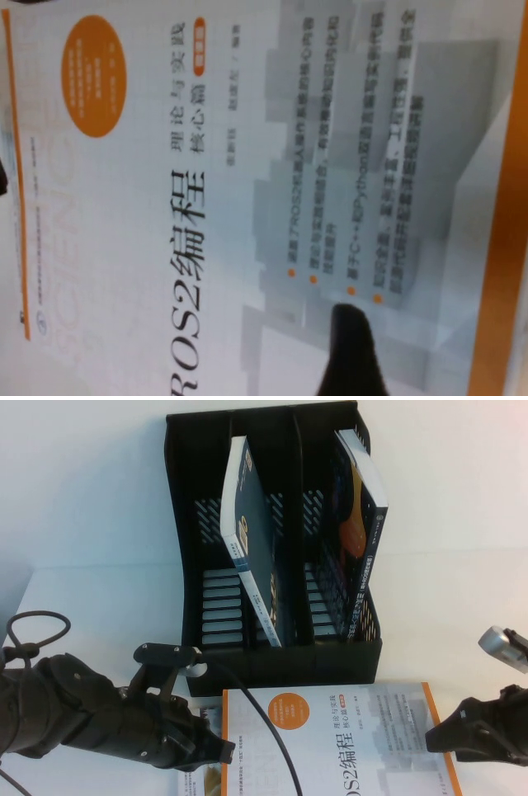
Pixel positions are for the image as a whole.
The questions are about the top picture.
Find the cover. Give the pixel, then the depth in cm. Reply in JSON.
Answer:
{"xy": [239, 222], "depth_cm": 14.1}

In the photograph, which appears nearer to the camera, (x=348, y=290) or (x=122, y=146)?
(x=348, y=290)

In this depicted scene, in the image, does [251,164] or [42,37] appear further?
[42,37]

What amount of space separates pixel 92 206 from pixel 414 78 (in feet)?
0.434

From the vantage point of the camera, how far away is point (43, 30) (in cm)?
19.4

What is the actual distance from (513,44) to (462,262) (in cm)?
4.2

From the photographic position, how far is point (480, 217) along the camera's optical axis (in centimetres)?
9.9

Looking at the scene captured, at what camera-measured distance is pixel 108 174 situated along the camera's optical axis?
0.592 ft

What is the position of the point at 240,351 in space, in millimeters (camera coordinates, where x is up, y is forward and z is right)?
(-42, 149, -6)

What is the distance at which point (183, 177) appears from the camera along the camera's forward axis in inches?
6.05

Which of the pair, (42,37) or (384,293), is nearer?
(384,293)

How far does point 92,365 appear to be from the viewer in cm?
21.1

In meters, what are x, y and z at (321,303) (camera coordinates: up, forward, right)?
(-0.024, 0.126, 0.015)

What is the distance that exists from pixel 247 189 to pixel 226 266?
0.025m

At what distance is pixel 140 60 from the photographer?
0.522 feet

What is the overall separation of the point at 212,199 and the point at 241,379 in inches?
2.16

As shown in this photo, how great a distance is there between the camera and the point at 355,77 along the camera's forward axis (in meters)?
0.111

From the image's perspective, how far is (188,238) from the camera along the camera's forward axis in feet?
0.515
